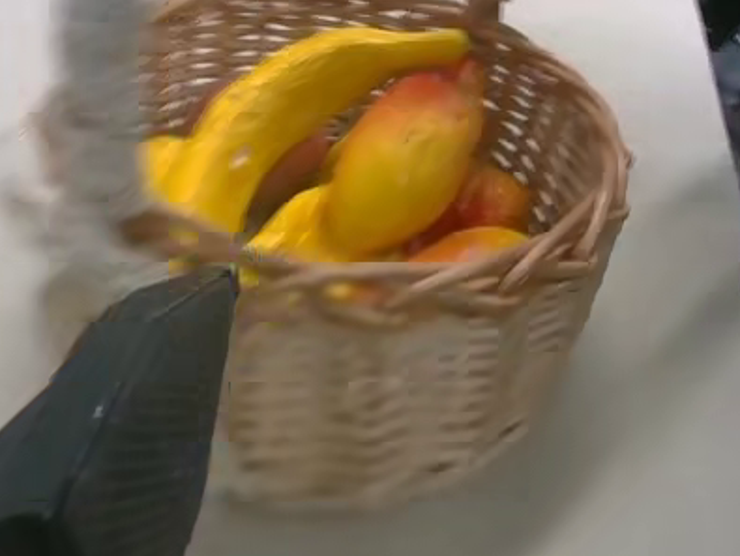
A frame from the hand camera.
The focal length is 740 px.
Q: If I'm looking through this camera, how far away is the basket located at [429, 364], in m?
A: 0.188 metres.
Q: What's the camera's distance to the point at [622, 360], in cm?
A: 29.2 centimetres.
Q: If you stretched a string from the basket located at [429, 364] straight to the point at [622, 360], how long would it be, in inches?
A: 5.3 inches.
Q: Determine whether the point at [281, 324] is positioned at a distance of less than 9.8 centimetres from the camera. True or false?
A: False.
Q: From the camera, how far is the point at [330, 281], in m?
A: 0.168 metres.
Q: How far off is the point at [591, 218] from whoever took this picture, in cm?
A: 20.5 centimetres.
